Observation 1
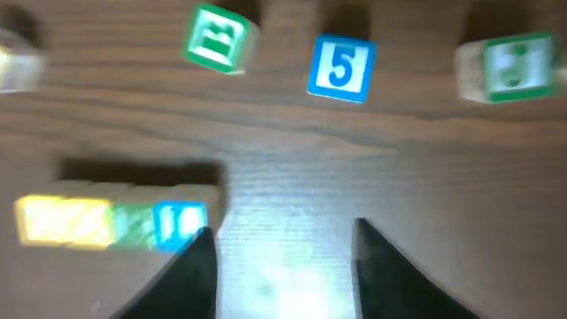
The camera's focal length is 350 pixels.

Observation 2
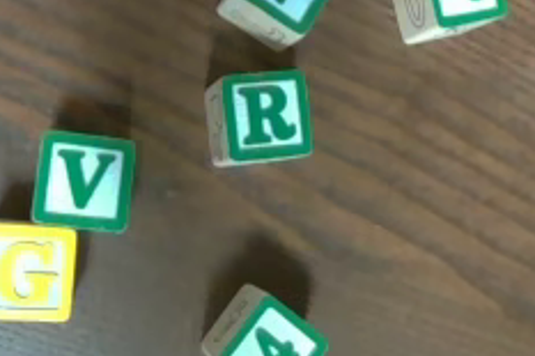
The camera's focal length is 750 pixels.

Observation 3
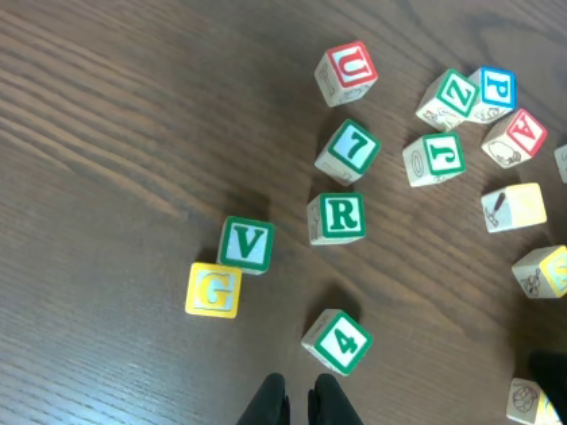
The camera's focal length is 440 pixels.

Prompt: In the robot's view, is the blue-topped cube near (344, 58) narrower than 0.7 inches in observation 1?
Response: No

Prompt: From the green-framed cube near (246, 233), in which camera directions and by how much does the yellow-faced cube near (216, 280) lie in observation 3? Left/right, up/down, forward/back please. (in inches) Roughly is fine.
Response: left by 1 / down by 1 / back by 0

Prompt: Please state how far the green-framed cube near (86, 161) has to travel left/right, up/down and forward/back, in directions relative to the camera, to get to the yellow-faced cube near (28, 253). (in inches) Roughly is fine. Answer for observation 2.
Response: left by 1 / down by 1 / back by 0

